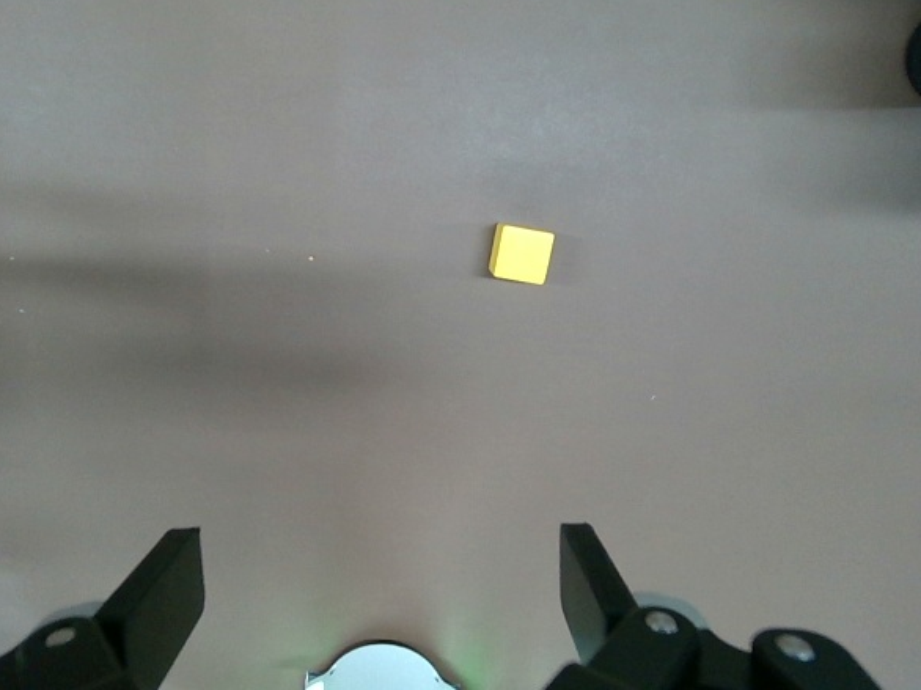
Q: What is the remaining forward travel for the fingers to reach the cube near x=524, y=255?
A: Approximately 42.5 cm.
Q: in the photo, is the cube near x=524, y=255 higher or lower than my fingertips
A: The cube near x=524, y=255 is higher in the photo.
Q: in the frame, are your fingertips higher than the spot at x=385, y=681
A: Yes.
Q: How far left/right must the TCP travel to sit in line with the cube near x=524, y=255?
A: 11.2 cm to the right, approximately.
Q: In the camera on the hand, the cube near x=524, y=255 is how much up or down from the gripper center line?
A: Just 6.8 cm up.
